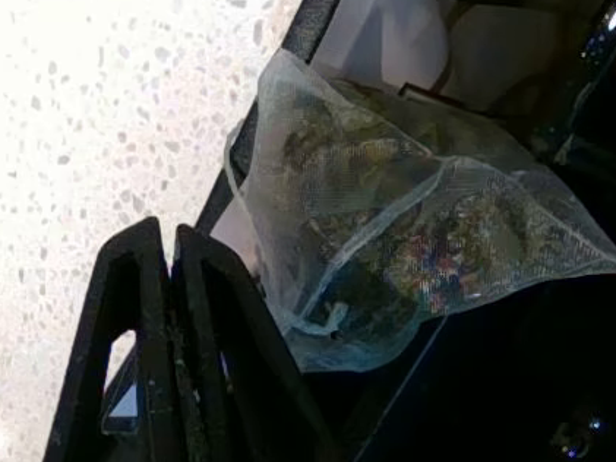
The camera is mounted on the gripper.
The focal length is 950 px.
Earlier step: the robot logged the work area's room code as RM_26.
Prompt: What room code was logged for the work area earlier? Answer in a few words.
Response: RM_26

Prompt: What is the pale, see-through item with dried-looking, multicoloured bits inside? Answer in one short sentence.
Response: It is a sheer mesh pouch filled with what looks like dried plant material.

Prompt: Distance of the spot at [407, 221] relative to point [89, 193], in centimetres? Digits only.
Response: 17.3

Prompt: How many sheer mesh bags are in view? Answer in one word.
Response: One

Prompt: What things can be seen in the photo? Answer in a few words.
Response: Filled mesh pouch, black gripper, speckled pale surface, dark container

